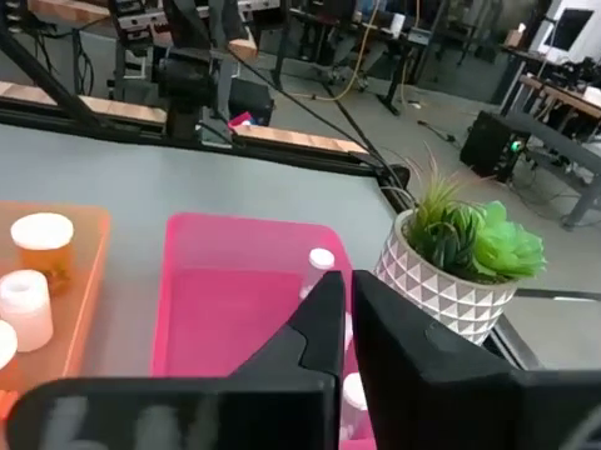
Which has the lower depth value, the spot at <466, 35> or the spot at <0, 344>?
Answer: spot at <0, 344>
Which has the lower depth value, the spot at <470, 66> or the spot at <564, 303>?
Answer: spot at <564, 303>
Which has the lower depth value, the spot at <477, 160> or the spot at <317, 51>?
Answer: spot at <477, 160>
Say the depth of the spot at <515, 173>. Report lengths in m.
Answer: 3.50
